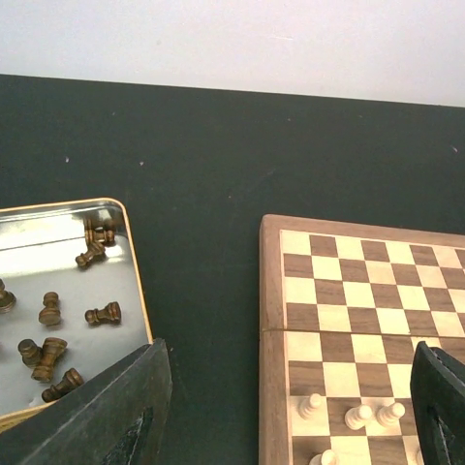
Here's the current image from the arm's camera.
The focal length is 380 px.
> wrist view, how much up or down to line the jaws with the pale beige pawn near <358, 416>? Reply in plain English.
Looks like 6.9 inches down.
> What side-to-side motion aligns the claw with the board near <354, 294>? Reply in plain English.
2.4 inches to the right or so.
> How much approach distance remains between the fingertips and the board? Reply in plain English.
Close to 9.9 inches.
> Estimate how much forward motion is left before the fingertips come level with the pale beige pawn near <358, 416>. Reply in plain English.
Roughly 5.0 inches.
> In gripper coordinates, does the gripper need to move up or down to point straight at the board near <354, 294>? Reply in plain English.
Shift down.
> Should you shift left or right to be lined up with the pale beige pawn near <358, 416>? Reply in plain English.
Easy: right.
